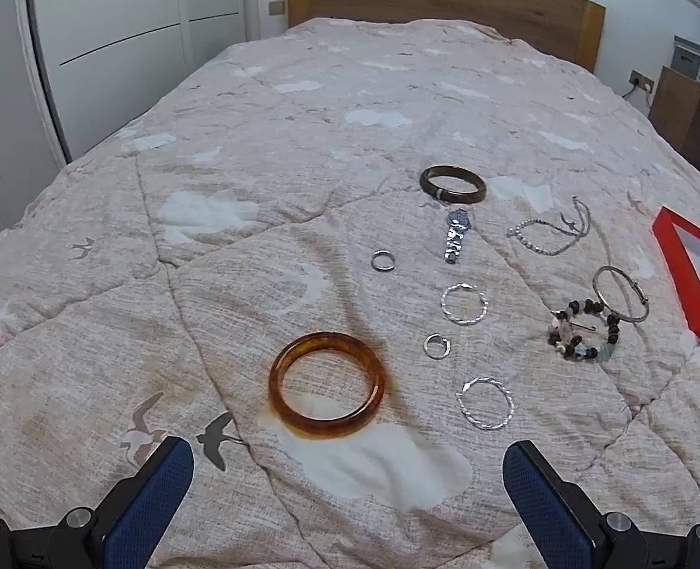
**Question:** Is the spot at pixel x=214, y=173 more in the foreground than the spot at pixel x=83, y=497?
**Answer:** no

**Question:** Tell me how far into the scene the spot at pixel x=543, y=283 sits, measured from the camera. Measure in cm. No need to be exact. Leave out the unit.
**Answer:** 29

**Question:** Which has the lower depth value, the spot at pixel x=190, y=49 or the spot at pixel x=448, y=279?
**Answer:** spot at pixel x=448, y=279

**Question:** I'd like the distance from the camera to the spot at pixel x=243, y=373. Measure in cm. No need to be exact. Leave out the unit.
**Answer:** 23

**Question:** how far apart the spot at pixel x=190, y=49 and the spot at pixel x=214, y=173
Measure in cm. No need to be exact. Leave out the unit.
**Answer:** 127

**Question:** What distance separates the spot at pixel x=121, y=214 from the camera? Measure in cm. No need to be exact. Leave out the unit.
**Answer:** 35

